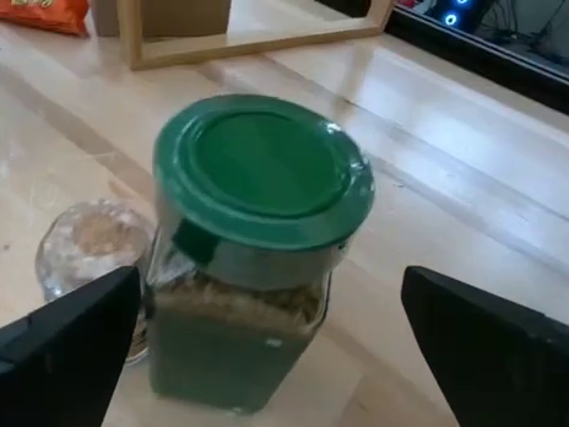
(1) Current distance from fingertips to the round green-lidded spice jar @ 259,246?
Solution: approx. 4.6 centimetres
